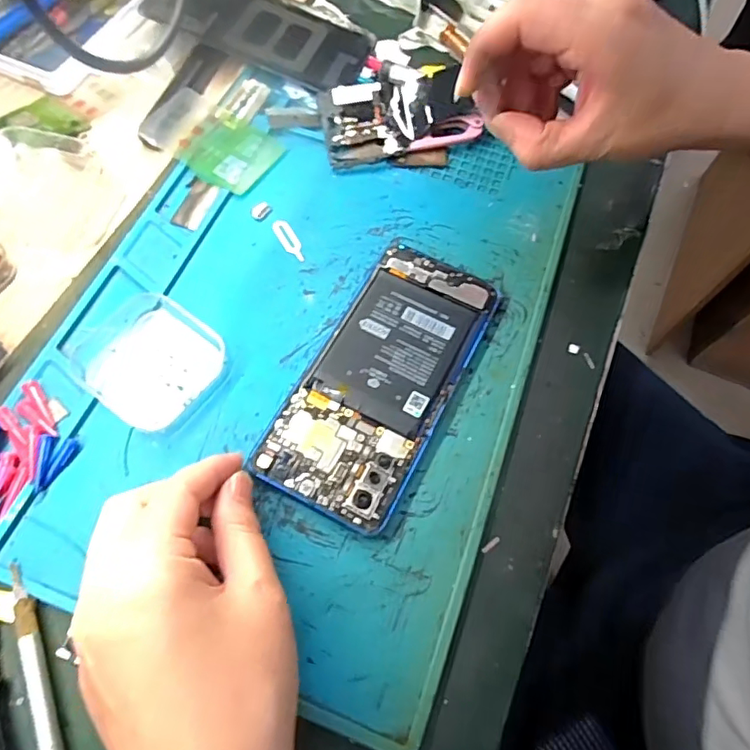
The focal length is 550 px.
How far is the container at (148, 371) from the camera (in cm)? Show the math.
Edges: (190, 314), (104, 407)
True size across the view ~ 6.7 cm
Apparent size = sqrt((190 - 104)**2 + (407 - 314)**2) = 127 px
Distance from the camera = focal length * true size / apparent size = 550 * 6.7 / 127 = 29.0 cm
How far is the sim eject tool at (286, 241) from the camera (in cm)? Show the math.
Edges: (276, 220), (303, 261)
True size across the view ~ 3.0 cm
Apparent size = sqrt((303 - 276)**2 + (261 - 220)**2) = 49 px
Distance from the camera = focal length * true size / apparent size = 550 * 3.0 / 49 = 33.7 cm
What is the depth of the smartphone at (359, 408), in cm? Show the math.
Edges: (439, 261), (310, 507)
True size across the view ~ 14.9 cm
Apparent size = sqrt((439 - 310)**2 + (507 - 261)**2) = 278 px
Distance from the camera = focal length * true size / apparent size = 550 * 14.9 / 278 = 29.5 cm
